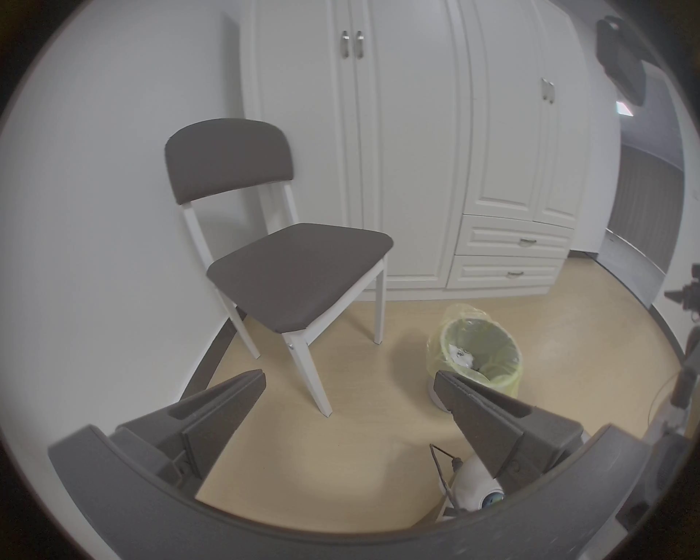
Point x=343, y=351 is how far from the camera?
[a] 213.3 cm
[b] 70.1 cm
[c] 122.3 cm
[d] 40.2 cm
[b] 70.1 cm
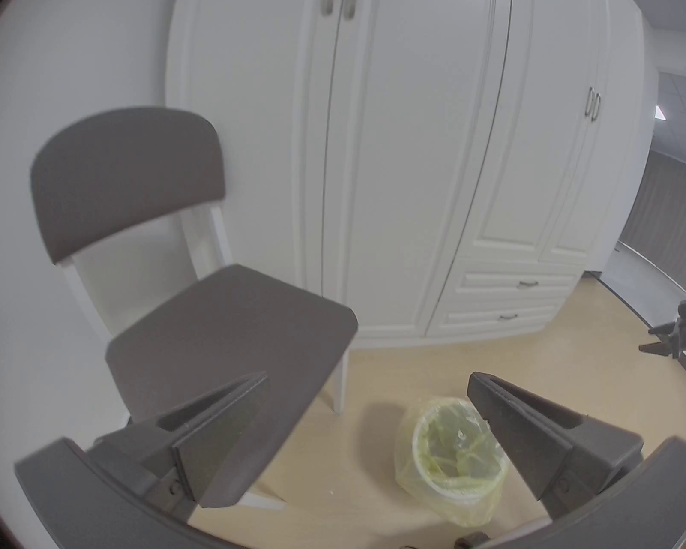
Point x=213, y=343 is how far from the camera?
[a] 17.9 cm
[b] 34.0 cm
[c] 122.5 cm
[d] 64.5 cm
[b] 34.0 cm
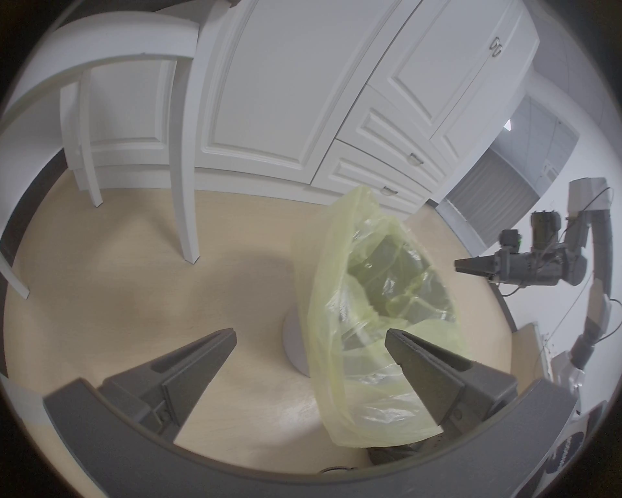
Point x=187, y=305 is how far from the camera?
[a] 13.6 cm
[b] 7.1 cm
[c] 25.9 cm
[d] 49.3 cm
[c] 25.9 cm
